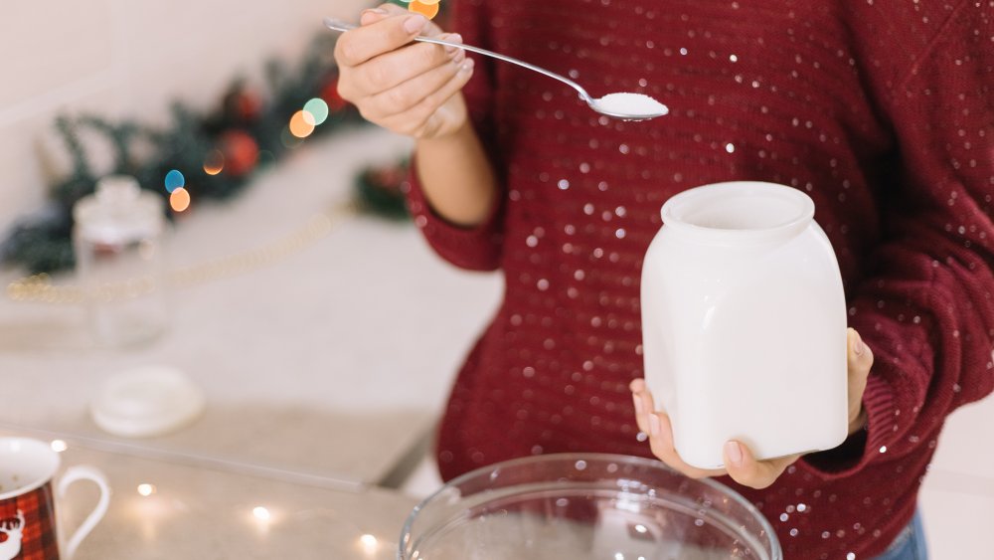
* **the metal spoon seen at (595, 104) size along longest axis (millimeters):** 210
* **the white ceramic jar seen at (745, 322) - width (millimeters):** 109
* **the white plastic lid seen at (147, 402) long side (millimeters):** 85
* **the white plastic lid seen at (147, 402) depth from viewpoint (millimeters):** 1305
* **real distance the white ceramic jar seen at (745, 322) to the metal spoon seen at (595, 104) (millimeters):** 188
